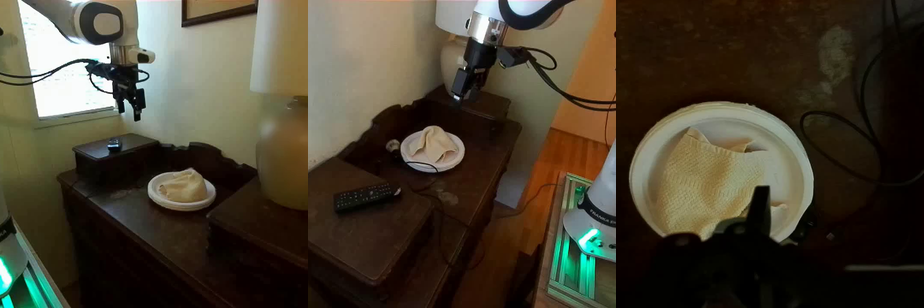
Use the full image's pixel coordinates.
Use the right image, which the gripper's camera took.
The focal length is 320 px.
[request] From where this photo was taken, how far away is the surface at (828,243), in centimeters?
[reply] 58.1 centimeters.
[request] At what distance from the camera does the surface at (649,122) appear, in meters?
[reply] 0.455 meters.
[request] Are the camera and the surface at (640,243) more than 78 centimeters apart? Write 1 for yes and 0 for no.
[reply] 0
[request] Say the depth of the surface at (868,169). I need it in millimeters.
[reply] 521 millimeters.
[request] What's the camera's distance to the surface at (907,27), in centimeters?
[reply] 42.4 centimeters.
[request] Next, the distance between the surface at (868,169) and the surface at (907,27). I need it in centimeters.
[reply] 22.2 centimeters.
